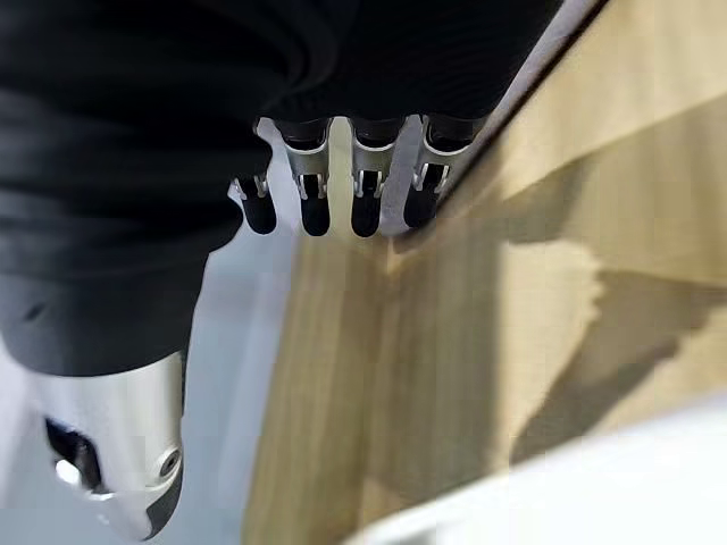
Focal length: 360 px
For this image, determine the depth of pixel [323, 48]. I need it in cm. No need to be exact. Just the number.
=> 6
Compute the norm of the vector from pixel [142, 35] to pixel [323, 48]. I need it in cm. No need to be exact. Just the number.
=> 3
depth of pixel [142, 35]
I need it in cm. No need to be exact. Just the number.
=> 4
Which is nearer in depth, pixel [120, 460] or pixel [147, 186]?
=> pixel [147, 186]
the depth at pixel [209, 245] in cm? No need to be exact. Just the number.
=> 6
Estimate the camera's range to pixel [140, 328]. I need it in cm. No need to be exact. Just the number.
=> 6
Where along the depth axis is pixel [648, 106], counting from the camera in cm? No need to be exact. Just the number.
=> 15
